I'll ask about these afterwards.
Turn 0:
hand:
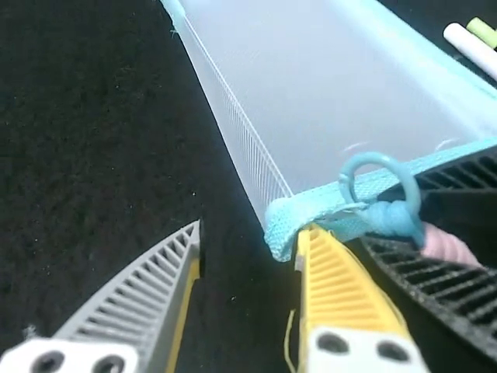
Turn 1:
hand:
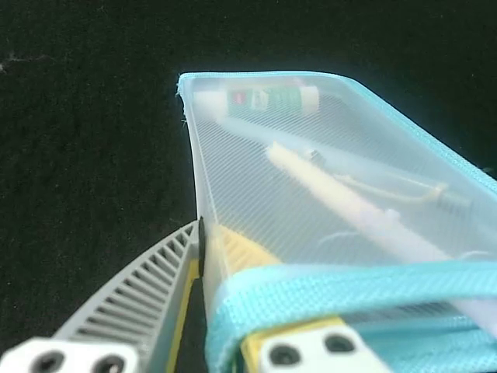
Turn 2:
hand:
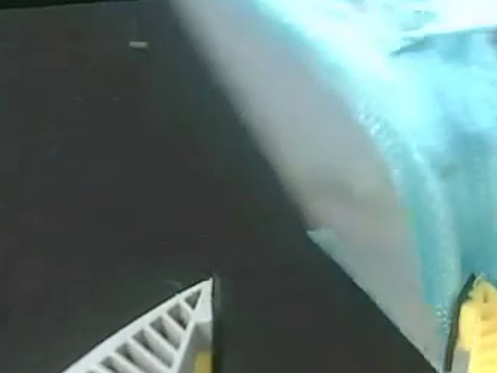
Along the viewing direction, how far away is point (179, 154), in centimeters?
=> 38.2
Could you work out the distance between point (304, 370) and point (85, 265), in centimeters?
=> 11.8
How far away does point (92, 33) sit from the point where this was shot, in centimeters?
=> 46.9
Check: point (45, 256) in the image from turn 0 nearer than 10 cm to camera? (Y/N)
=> N
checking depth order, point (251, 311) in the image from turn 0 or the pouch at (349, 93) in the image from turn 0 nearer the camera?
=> point (251, 311) in the image from turn 0
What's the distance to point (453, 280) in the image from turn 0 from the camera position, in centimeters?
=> 8.1
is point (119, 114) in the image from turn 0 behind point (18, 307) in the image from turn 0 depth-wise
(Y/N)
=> Y
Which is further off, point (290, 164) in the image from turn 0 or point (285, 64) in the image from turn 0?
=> point (285, 64) in the image from turn 0
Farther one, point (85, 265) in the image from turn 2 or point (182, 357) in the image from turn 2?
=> point (85, 265) in the image from turn 2
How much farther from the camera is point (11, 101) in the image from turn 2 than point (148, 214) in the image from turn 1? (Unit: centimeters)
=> 17.8
